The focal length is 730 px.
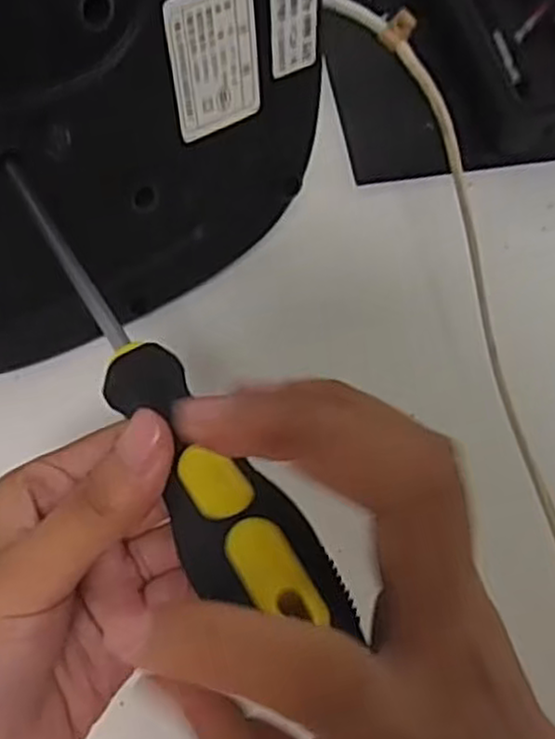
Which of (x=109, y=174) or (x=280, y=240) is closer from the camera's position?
(x=109, y=174)

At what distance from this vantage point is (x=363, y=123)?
435 millimetres

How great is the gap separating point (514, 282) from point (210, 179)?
0.158 metres

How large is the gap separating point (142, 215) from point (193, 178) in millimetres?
28

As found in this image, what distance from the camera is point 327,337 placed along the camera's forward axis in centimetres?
36.1

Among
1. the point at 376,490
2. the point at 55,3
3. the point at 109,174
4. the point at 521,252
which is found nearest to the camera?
the point at 376,490

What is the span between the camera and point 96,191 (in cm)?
29.8

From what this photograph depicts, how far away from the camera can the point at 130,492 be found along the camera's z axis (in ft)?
0.553

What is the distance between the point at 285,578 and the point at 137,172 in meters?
0.204

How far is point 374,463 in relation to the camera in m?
0.139

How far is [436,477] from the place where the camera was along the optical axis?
14.0 cm

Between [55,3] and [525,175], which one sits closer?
[55,3]

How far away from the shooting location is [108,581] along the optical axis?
0.213m

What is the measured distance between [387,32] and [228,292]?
121 millimetres

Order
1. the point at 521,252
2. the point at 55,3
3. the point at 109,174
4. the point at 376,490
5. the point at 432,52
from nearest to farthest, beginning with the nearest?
1. the point at 376,490
2. the point at 55,3
3. the point at 109,174
4. the point at 521,252
5. the point at 432,52

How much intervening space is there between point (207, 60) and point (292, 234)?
11.1cm

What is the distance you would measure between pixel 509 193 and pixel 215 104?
176 millimetres

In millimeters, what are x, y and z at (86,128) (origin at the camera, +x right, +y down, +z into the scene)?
(-71, -83, 283)

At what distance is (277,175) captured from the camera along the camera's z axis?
1.140ft

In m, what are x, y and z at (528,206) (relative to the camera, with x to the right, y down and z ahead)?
(0.123, -0.075, 0.409)

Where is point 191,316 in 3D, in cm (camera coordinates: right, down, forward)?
(-4.2, -2.2, 35.5)

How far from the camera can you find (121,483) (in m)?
0.169

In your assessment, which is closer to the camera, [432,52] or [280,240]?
[280,240]
